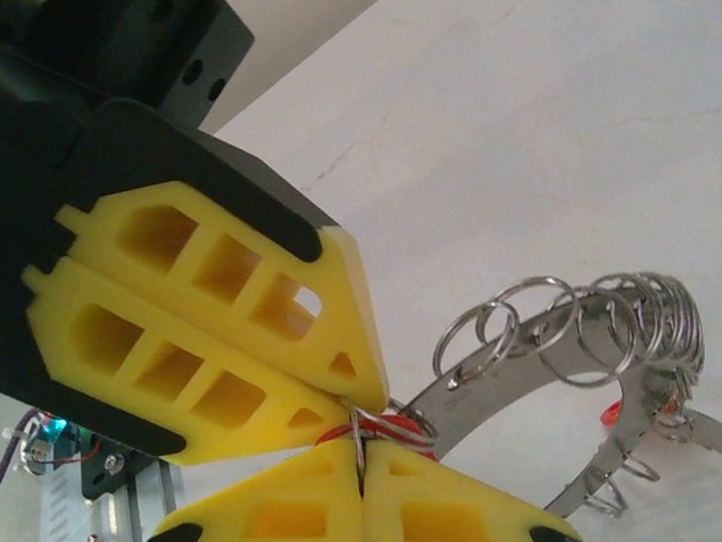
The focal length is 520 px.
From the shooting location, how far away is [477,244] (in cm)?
32.8

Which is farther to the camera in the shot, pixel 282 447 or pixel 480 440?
pixel 480 440

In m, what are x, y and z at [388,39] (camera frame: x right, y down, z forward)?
(0.028, -0.231, 0.522)

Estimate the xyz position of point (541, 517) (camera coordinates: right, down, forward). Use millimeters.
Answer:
(23, 32, 66)

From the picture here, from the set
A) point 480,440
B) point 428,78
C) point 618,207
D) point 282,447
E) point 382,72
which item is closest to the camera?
point 282,447

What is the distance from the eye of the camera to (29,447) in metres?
0.384

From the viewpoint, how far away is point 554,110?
1.182 ft

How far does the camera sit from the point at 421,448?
0.105 m

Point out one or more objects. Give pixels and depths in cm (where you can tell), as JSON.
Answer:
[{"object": "keyring", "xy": [519, 359]}, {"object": "small silver key", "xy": [721, 441], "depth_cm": 21.2}]

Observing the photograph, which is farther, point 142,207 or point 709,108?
point 709,108

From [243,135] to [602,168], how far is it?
14.69 inches

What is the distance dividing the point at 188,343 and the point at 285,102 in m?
0.505

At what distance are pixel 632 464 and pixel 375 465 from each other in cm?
19.1

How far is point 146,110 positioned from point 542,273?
258 millimetres

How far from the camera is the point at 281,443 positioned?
100 millimetres

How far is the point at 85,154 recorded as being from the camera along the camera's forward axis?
7.7 cm

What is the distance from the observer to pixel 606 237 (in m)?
0.289

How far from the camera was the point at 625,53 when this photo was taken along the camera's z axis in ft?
1.173
